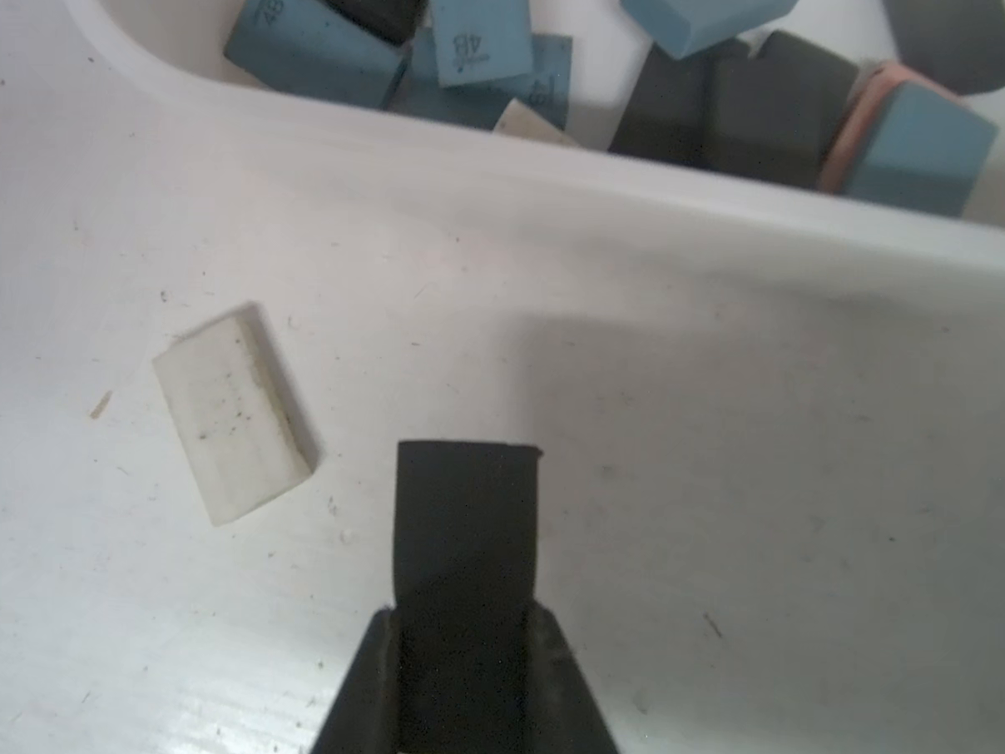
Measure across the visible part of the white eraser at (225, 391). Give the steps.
True size ≈ 4.6 cm
Edge pixels: (199, 327), (270, 500)
Size in pixels = √((270 - 199)² + (500 - 327)²) = 187 px
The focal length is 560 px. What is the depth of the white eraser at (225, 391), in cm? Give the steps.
Depth = focal length · true size / size in pixels = 560 · 4.6 / 187 = 13.8 cm
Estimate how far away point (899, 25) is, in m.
0.158
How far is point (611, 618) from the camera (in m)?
0.138
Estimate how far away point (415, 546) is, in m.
0.089
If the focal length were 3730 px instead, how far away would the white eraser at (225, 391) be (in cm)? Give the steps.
Depth = focal length · true size / size in pixels = 3730 · 4.6 / 187 = 91.8 cm
